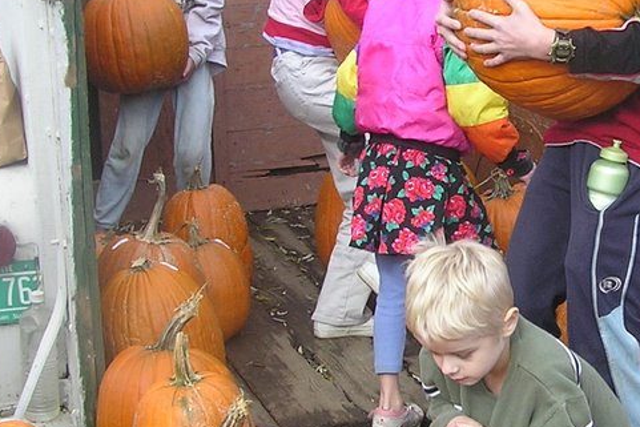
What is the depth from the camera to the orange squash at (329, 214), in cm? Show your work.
Opposite edges: (332, 179), (317, 259)
Physical span parallel to the image plane ≈ 33.5 cm
Span in pixels = √((332 − 317)² + (259 − 179)²) = 81 px
Focal length ≈ 1480 px
Depth = focal length × physical span ÷ span in pixels = 1480 × 33.5 ÷ 81 = 612.1 cm
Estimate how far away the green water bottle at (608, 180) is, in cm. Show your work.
Opposite edges: (625, 152), (590, 203)
Physical span parallel to the image plane ≈ 15.0 cm
Span in pixels = √((625 − 590)² + (203 − 152)²) = 62 px
Depth = focal length × physical span ÷ span in pixels = 1480 × 15.0 ÷ 62 = 358.1 cm
